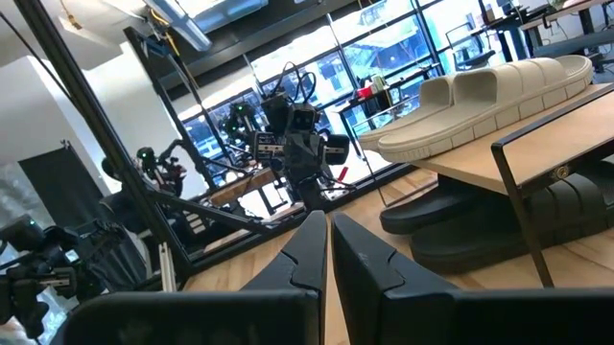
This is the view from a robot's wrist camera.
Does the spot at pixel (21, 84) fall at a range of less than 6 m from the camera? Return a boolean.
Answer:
true
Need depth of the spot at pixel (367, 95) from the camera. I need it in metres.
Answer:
3.45 m
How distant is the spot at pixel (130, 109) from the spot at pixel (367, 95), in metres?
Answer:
2.48 m
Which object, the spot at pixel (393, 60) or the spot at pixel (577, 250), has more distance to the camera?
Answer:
the spot at pixel (393, 60)
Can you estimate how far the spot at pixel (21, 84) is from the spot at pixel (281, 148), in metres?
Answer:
3.58 m
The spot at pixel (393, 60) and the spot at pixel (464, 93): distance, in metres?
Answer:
3.30 m
